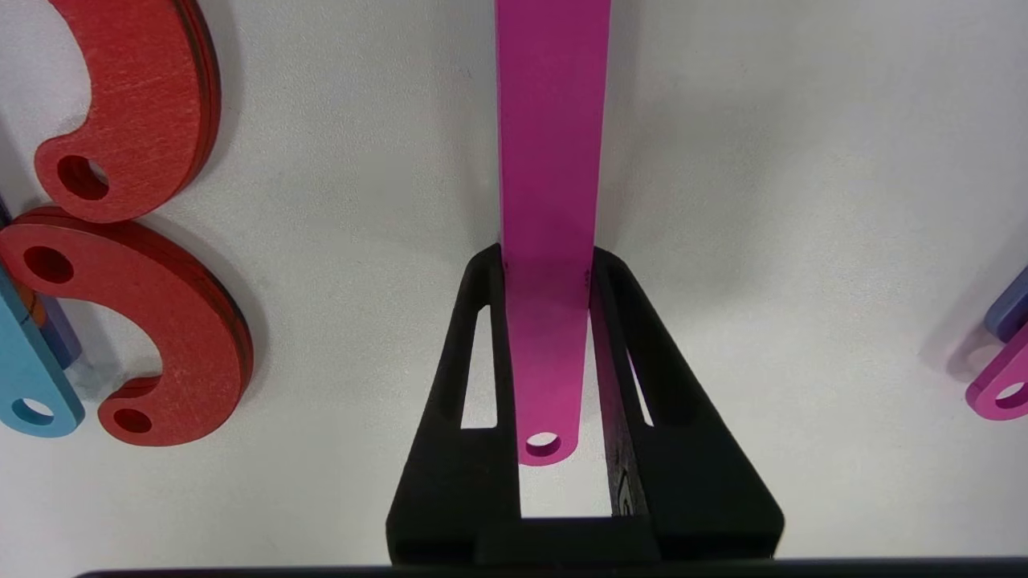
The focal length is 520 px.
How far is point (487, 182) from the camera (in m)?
0.115
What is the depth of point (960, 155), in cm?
11.3
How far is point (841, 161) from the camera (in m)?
0.113
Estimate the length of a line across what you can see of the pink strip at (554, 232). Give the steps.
Actual size ≈ 1.8 cm
Opposite edges: (502, 232), (593, 232)
Size in the image = 593 − 502 = 91 px
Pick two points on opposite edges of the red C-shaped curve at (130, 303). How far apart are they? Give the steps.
Actual size ≈ 6.4 cm
Opposite edges: (79, 220), (210, 432)
Size in the image = √((210 − 79)² + (432 − 220)²) = 249 px
